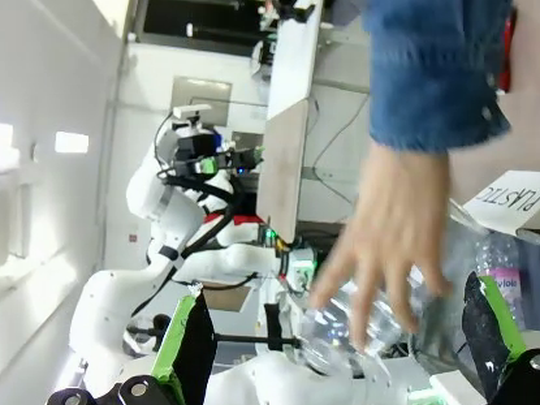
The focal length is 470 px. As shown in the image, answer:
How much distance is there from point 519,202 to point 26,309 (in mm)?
3649

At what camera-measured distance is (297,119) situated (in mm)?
2081

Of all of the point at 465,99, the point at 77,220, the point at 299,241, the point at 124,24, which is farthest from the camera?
the point at 124,24

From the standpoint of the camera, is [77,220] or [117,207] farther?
[117,207]

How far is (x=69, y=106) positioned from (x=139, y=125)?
69.22 inches

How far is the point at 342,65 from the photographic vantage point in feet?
9.913

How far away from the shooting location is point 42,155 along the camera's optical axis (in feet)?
11.546

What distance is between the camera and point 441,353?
0.623 metres

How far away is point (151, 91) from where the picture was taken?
19.017 ft

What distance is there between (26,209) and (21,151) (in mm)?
447

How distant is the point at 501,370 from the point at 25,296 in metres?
3.759

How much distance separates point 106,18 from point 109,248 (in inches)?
110.95

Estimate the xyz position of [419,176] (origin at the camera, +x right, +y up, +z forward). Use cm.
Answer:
(11.3, 1.9, 34.6)

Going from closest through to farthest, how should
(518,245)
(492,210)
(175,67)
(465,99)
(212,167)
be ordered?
1. (465,99)
2. (492,210)
3. (518,245)
4. (212,167)
5. (175,67)

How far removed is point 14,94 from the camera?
2836 mm

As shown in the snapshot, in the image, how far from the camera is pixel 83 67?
4324 millimetres

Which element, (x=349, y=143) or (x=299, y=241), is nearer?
(x=299, y=241)

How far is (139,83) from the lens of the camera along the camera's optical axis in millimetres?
5770

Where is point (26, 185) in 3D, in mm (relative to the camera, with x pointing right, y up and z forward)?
(-1820, 111, 3220)

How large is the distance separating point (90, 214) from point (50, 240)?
135.6 cm

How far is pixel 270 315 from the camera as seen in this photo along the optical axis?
2060 millimetres

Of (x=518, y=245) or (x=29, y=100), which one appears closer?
(x=518, y=245)

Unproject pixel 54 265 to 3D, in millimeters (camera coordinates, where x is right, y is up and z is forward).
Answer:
(-1937, -563, 3922)
